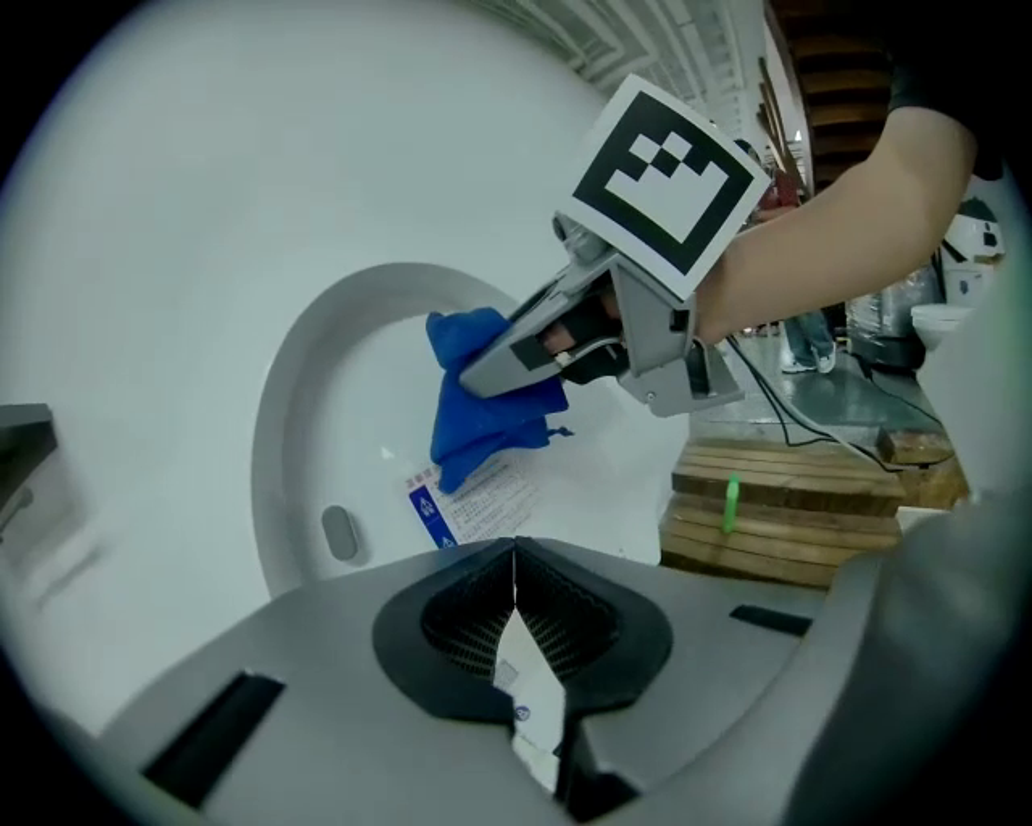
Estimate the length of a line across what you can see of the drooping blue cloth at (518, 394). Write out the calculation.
Real size: about 9.0 cm
Opposite edges: (438, 403), (562, 390)
Apparent size = sqrt((562 - 438)^2 + (403 - 390)^2) = 125 px
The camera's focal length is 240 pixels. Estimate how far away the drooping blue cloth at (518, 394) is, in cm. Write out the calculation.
Depth = focal length * real size / apparent size = 240 * 9.0 / 125 = 17.3 cm
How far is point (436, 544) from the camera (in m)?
0.197
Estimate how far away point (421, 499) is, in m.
0.201
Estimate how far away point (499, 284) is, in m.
0.368
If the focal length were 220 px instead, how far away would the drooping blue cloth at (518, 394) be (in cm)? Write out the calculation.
Depth = focal length * real size / apparent size = 220 * 9.0 / 125 = 15.8 cm
